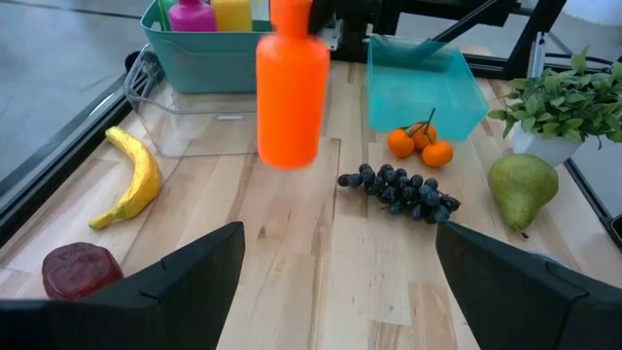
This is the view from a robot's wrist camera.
Comparing point x=522, y=227 with point x=309, y=21, the object at greater depth is point x=522, y=227.
From the viewpoint of this photo, point x=99, y=288 is 28 cm away.
Between point x=379, y=327 and point x=82, y=52, the one that lies farther from the camera is point x=82, y=52.
Comparing point x=471, y=273 and point x=429, y=95, the more distant object is point x=429, y=95.
